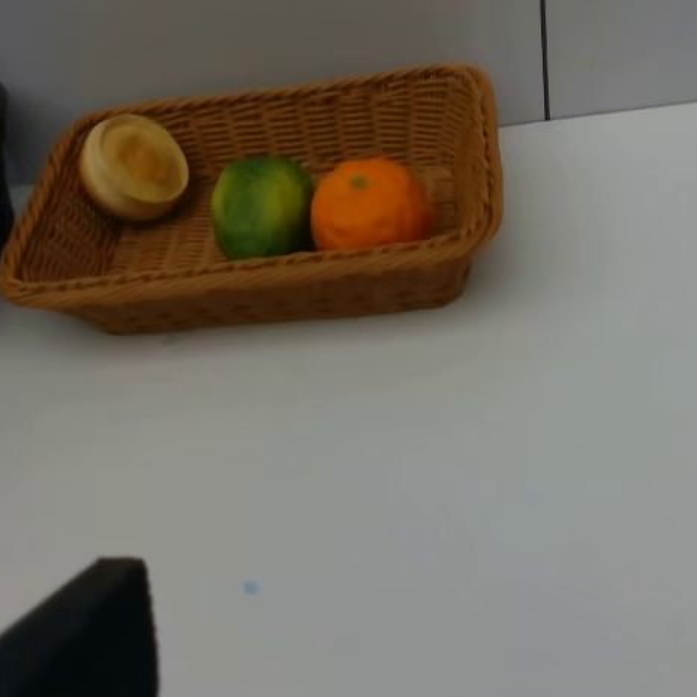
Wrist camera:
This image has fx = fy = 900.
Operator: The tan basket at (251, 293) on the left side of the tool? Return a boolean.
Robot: true
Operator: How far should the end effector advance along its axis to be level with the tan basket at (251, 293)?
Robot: 40.4 centimetres.
